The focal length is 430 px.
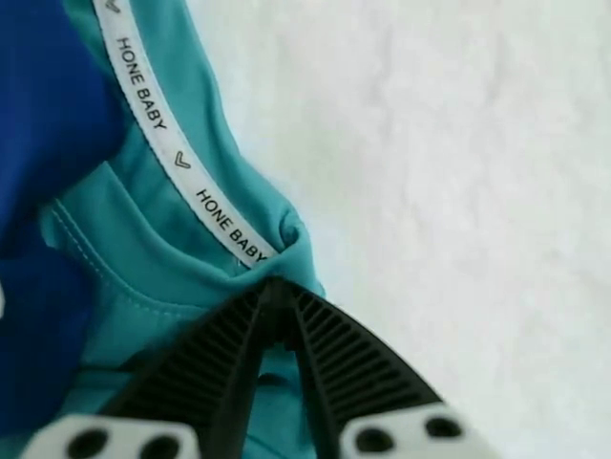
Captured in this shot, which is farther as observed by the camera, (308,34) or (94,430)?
(308,34)

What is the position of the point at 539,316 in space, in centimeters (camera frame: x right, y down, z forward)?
(6.8, 2.5, 12.6)

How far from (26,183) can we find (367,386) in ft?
0.299

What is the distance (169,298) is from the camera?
0.126 m

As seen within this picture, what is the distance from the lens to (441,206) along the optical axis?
0.125m

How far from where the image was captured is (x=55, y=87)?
0.341 ft

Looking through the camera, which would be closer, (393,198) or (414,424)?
(414,424)

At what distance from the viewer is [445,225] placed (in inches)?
4.94

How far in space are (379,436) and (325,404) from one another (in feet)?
0.041

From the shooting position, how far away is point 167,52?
0.406ft

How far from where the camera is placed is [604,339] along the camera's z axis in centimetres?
12.4

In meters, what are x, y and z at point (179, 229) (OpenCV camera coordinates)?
(-0.037, 0.000, 0.128)

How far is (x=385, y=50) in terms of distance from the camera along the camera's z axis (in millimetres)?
122

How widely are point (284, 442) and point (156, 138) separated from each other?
9.5 centimetres

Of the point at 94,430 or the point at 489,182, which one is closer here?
the point at 94,430

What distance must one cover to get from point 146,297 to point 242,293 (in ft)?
0.101

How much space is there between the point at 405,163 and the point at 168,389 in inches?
3.34

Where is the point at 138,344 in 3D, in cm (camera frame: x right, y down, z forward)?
(-4.9, 3.4, 12.7)

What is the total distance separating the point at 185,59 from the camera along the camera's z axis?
4.87 inches

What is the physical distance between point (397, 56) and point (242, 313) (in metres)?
0.082

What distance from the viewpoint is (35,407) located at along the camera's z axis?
120 mm
